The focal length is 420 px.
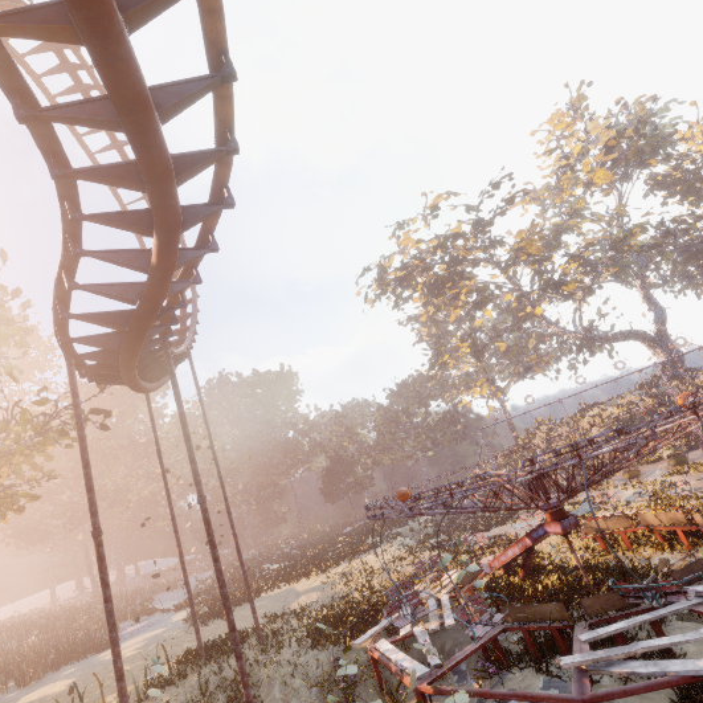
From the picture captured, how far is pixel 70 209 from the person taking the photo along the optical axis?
5407mm

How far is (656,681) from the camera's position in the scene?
20.6 feet

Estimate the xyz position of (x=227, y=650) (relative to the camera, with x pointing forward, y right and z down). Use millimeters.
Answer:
(13993, -4326, 10329)

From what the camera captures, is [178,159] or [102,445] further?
[102,445]

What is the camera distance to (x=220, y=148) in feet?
17.9

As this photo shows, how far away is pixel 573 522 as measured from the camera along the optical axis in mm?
11737

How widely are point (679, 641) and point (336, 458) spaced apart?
167 feet

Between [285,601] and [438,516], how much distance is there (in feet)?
60.2

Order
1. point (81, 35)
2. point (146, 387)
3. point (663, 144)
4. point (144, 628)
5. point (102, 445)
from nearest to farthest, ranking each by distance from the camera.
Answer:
point (81, 35) → point (146, 387) → point (144, 628) → point (663, 144) → point (102, 445)

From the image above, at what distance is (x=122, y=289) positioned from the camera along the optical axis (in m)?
6.94

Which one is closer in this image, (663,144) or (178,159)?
(178,159)

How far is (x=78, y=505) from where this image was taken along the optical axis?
160 ft

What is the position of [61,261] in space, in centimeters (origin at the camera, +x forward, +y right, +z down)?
(637, -455, -140)

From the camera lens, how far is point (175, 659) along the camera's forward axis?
15337mm

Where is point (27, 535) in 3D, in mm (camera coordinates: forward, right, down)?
(45893, -37708, 21369)

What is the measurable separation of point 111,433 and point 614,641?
202ft

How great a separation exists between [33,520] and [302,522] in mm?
36348

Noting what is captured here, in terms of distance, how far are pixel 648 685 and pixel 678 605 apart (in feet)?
8.41

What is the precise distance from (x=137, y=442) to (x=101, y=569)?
59.7 meters

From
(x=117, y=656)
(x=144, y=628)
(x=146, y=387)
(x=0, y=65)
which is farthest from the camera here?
(x=144, y=628)

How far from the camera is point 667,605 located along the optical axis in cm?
844

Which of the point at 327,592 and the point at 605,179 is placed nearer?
the point at 327,592

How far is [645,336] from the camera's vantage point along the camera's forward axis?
4167 cm
